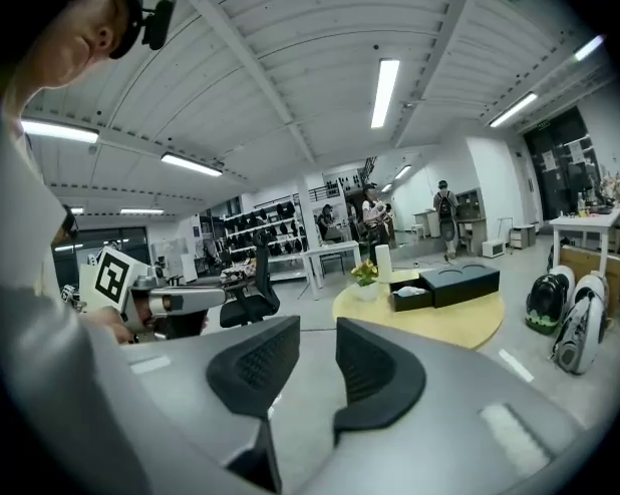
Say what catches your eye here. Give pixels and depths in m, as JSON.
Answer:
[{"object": "box", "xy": [415, 298], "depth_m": 0.384}]

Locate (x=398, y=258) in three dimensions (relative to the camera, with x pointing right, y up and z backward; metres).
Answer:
(2.119, -0.261, -3.298)

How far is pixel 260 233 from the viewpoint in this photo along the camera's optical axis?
1.40 meters

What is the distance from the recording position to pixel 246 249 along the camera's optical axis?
3.64 metres

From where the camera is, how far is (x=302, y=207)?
3693 mm

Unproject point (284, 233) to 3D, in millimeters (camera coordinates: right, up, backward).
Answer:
(-575, 303, -3369)

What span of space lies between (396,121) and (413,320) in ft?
11.78

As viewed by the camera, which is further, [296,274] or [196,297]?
[296,274]

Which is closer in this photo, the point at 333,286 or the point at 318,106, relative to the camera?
the point at 318,106

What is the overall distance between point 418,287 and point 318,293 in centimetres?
221.7

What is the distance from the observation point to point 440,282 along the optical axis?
0.37m

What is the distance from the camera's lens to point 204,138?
1.88 m

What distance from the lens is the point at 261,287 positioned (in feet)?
4.53

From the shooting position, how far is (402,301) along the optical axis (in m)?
0.40

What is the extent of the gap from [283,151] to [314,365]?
367.2 centimetres

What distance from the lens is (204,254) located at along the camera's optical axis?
20.683 ft

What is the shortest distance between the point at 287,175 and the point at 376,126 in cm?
247.2

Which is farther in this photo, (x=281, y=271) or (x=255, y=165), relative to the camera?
(x=281, y=271)
